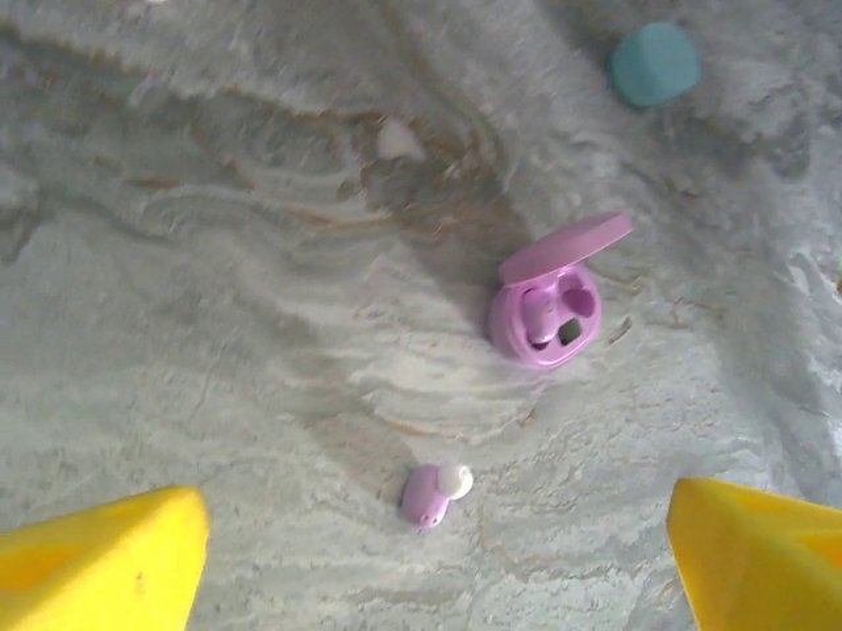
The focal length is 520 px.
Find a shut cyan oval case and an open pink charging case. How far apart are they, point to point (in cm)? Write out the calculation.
Shut cyan oval case: pixel (654, 63), depth ~ 28.2 cm
Open pink charging case: pixel (546, 316), depth ~ 20.6 cm
Difference in the image plane ~ 15.9 cm
Depth difference = 28.2 - 20.6 = 7.6 cm
Total distance = sqrt(difference in the image plane**2 + depth difference**2) = sqrt(15.9**2 + 7.6**2) = 17.6 cm
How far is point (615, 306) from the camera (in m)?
0.27
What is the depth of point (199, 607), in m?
0.14
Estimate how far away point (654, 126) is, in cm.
31.8
